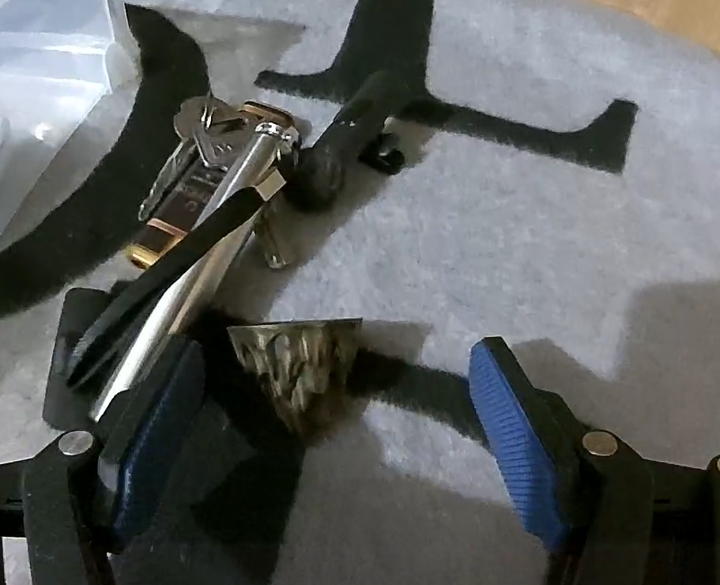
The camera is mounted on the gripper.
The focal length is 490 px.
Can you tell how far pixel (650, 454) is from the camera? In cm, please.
It's about 12.6 centimetres away.

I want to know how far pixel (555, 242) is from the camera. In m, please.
The camera is 0.164 metres from pixel (555, 242).

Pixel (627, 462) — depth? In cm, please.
That's 7.2 centimetres.

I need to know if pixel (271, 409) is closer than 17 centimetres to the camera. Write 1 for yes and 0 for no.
1

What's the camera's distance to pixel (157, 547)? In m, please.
Approximately 0.106 metres.

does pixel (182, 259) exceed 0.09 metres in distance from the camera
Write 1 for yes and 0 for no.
1

